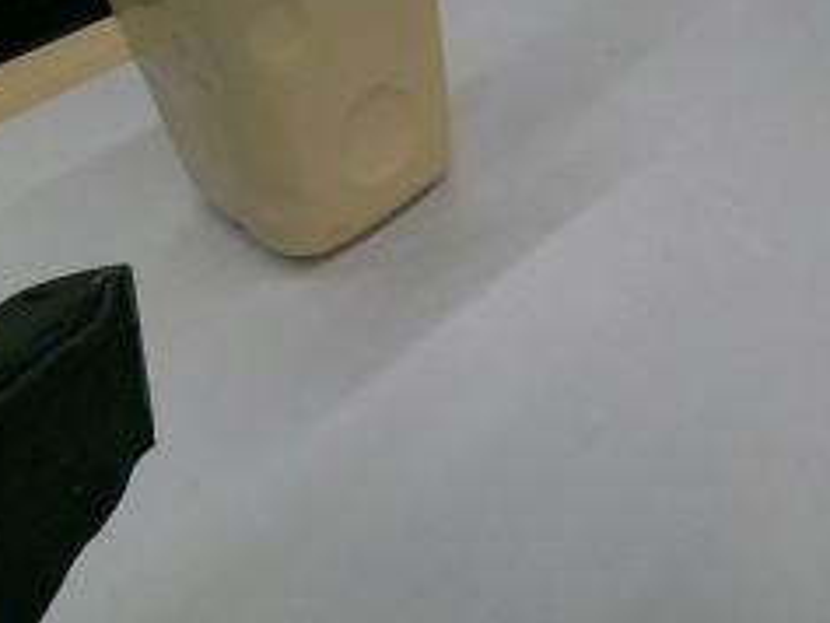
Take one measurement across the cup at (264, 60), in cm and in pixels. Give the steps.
Real size ≈ 9.3 cm
Edges: (146, 74), (439, 40)
Apparent size = √((439 − 146)² + (74 − 40)²) = 295 px
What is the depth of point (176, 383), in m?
0.231
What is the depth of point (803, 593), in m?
0.176
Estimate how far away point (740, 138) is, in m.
0.293
